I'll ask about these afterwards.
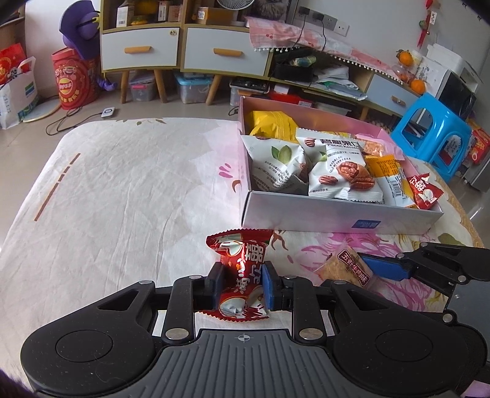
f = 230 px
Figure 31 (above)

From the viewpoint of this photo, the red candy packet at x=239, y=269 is 13.9 cm away.
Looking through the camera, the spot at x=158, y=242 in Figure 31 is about 17.8 cm away.
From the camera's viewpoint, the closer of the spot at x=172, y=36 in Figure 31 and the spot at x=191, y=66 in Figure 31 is the spot at x=172, y=36 in Figure 31.
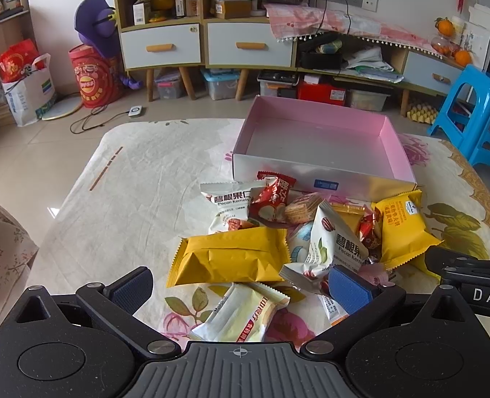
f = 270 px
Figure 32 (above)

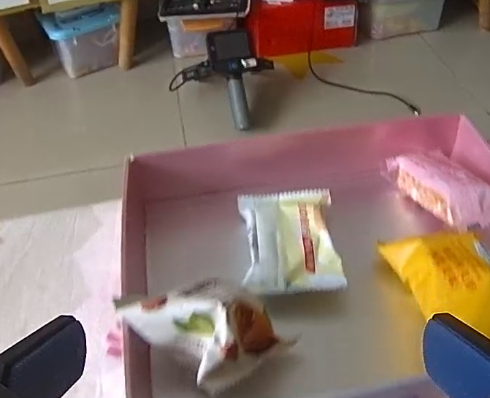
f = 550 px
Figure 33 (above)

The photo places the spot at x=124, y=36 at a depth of 106.9 cm.
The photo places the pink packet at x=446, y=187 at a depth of 31.5 cm.
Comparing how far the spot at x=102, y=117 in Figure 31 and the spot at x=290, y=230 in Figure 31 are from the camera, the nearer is the spot at x=290, y=230 in Figure 31.
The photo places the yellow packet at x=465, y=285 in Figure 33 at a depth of 26.4 cm.
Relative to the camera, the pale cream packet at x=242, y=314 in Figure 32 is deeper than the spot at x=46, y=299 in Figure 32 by 15.5 cm.
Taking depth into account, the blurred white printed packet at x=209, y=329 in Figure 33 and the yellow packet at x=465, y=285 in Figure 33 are 13.2 cm apart.
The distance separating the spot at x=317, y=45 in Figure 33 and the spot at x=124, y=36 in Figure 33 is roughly 40.7 cm.
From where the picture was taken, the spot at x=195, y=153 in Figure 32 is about 40.8 cm away.
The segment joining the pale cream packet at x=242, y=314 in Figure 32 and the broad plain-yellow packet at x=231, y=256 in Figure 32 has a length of 5.4 cm.
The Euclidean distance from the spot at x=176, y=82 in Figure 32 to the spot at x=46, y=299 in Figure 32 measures 126.2 cm.
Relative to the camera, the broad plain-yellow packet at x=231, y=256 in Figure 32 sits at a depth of 23.5 cm.
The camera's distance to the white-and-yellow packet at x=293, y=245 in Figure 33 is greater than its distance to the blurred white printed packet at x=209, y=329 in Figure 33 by 7.7 cm.
